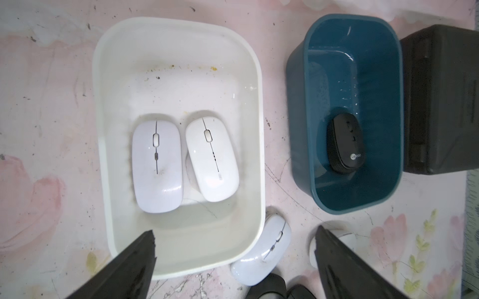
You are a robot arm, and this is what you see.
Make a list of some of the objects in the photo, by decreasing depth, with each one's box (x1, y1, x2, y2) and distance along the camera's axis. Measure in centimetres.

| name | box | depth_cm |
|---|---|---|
| blue plastic bin | [286, 14, 403, 214] | 29.1 |
| black computer mouse | [327, 113, 365, 174] | 26.8 |
| white computer mouse | [230, 214, 291, 286] | 25.3 |
| white plastic bin | [93, 17, 265, 280] | 22.5 |
| white computer mouse | [186, 117, 239, 202] | 21.3 |
| white computer mouse | [132, 120, 183, 213] | 20.0 |

